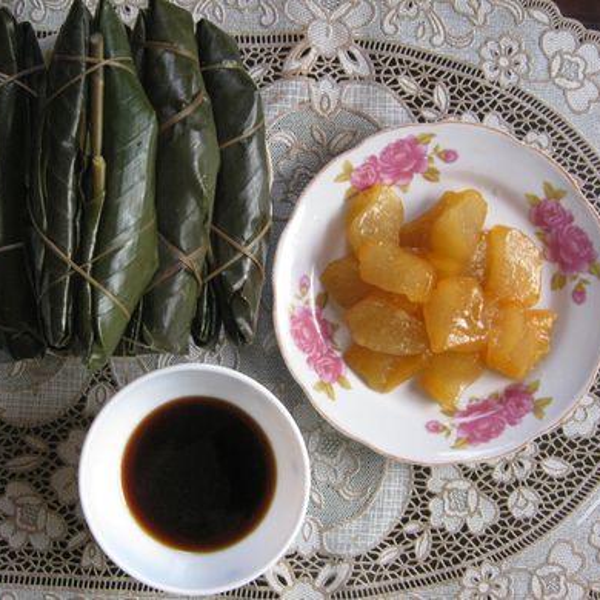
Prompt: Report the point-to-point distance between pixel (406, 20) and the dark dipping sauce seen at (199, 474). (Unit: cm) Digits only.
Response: 25.9

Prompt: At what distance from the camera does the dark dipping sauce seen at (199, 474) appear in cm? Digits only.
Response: 57.8

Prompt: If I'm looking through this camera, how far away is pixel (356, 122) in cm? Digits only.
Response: 61.7

